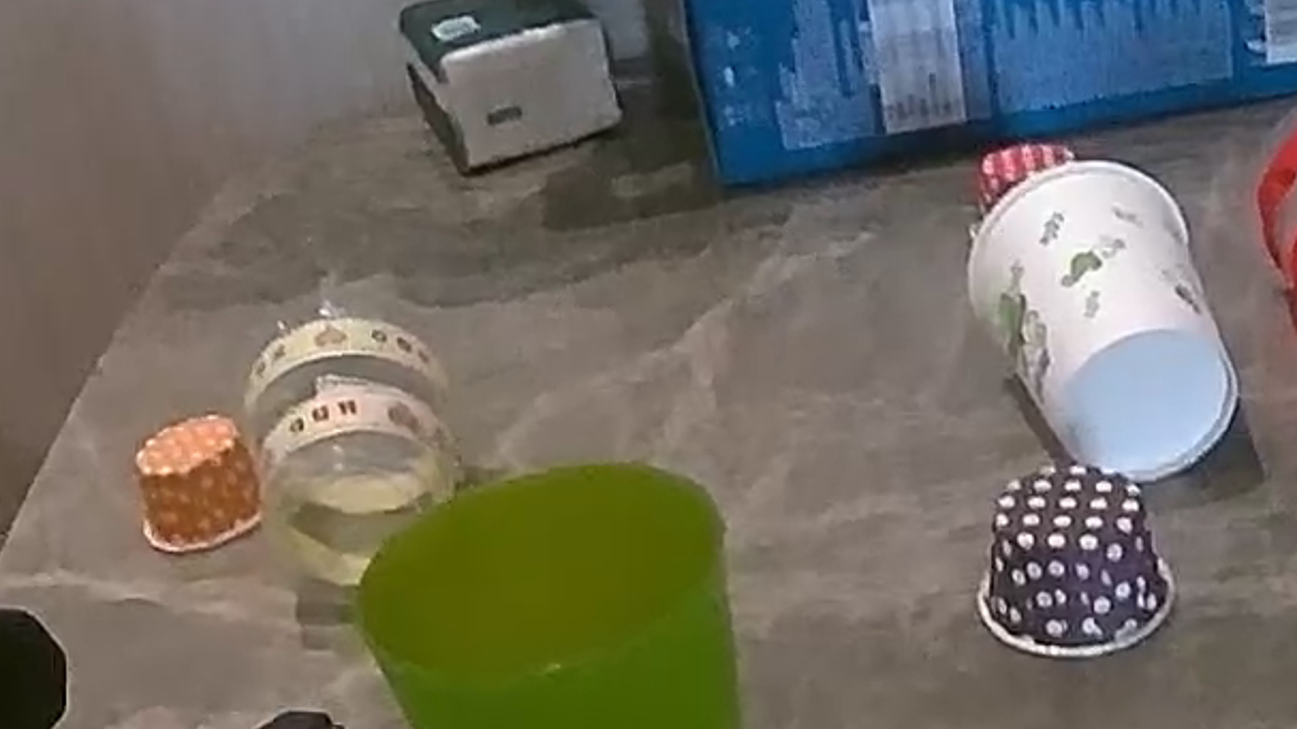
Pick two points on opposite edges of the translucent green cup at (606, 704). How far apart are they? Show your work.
True size ≈ 6.2 cm
Edge pixels: (411, 724), (736, 691)
Apparent size = √((736 − 411)² + (724 − 691)²) = 327 px
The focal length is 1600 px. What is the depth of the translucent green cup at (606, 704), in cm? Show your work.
Depth = focal length × true size / apparent size = 1600 × 6.2 / 327 = 30.3 cm
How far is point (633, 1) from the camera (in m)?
0.822
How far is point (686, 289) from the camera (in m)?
0.607
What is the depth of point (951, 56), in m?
0.683
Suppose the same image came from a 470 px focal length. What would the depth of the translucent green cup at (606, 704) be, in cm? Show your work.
Depth = focal length × true size / apparent size = 470 × 6.2 / 327 = 8.9 cm
